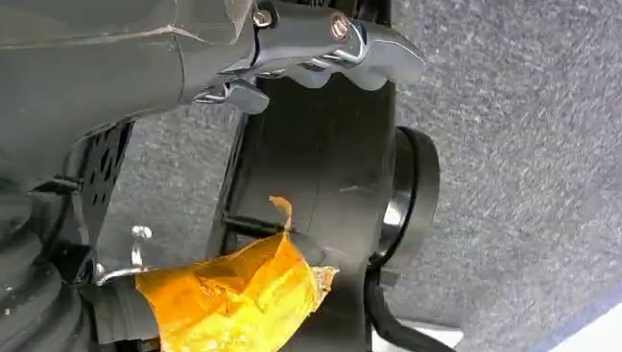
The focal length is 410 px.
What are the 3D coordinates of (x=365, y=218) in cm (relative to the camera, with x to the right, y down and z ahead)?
(3.7, 2.9, 27.7)

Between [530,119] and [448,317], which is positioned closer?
[530,119]

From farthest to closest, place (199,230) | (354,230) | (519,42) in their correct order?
(199,230), (519,42), (354,230)

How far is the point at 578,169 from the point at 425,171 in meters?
0.928

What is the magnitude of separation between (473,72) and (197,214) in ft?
2.429

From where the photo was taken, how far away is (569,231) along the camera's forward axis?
1143 millimetres

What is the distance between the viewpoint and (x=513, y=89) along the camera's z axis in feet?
2.931

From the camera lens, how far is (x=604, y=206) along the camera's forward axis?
1.090 metres

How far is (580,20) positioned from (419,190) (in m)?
0.755

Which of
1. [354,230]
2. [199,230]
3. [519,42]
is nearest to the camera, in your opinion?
[354,230]

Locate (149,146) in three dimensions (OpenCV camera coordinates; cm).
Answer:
(-36.3, -6.6, 93.7)

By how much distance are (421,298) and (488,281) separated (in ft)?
0.701

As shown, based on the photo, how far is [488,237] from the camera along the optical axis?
3.789 ft

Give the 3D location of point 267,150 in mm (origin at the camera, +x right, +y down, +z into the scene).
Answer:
(-28, -17, 271)

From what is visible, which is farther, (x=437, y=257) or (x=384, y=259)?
(x=437, y=257)

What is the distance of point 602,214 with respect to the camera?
43.51 inches

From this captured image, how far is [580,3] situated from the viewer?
2.591ft

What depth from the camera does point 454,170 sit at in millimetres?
1019

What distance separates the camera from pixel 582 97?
90.4 cm

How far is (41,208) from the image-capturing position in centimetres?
22.7

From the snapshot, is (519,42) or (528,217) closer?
(519,42)

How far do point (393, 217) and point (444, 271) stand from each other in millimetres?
1036

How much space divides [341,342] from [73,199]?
0.180 meters
